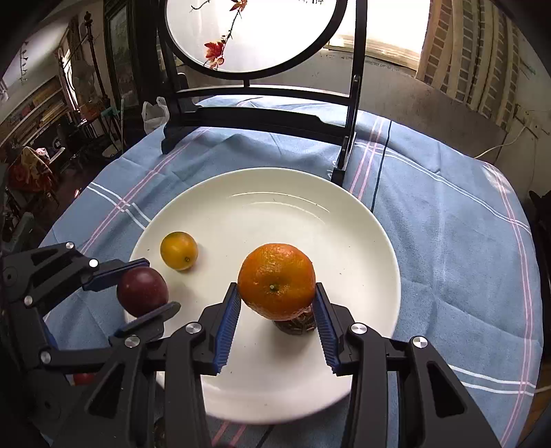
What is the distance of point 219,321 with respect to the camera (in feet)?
0.272

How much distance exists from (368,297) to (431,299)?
0.266 feet

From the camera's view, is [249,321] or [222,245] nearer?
[249,321]

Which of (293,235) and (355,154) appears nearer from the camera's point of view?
(293,235)

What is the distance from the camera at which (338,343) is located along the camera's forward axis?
7.3 cm

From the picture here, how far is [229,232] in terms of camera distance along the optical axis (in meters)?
0.228

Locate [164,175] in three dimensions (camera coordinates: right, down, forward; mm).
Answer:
(-188, -98, 309)

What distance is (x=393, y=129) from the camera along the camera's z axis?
0.377m

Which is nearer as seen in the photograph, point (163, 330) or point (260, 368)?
point (163, 330)

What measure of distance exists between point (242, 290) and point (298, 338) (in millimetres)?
84

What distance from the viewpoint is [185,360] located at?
0.058 metres

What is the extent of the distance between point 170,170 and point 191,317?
256 mm

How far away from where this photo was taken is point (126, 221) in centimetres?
23.9

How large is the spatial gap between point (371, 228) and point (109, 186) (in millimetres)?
434

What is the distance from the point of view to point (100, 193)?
0.964 feet

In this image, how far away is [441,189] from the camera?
0.890ft

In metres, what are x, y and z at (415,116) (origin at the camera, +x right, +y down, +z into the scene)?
(0.607, -0.516, 0.672)
